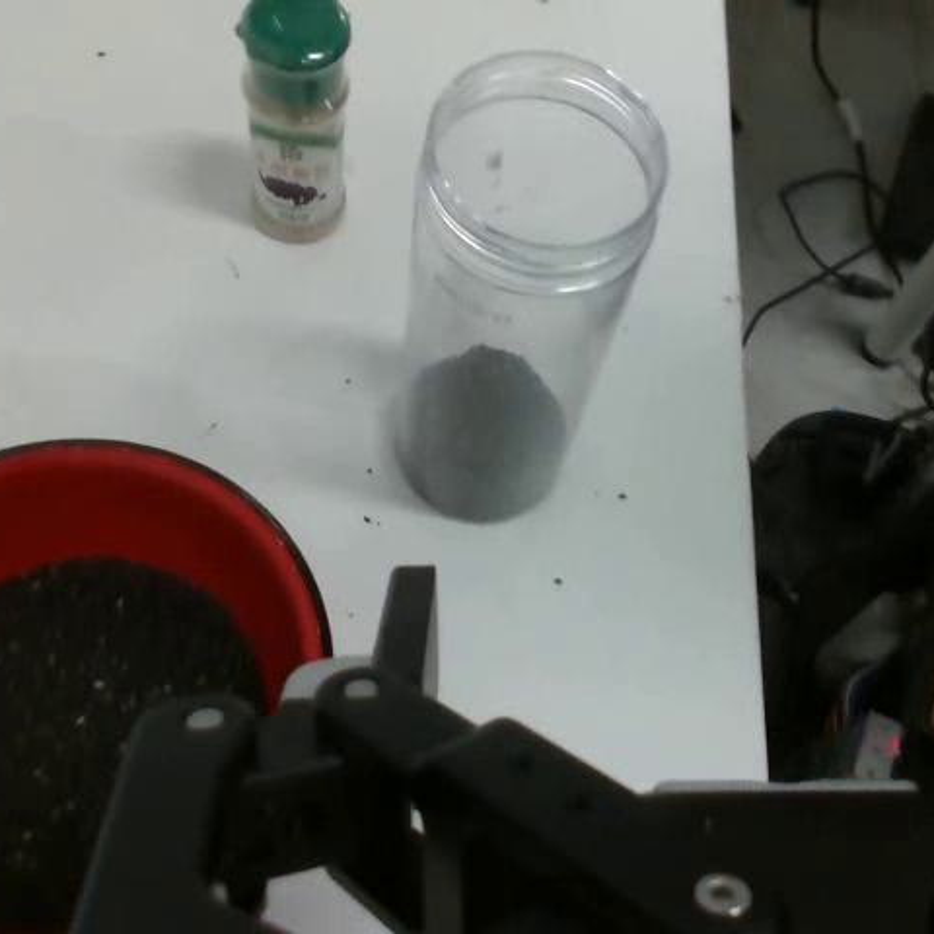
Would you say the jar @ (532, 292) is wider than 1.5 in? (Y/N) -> Y.
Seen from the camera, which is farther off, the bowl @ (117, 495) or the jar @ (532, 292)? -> bowl
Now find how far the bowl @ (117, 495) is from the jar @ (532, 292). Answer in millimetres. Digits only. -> 163
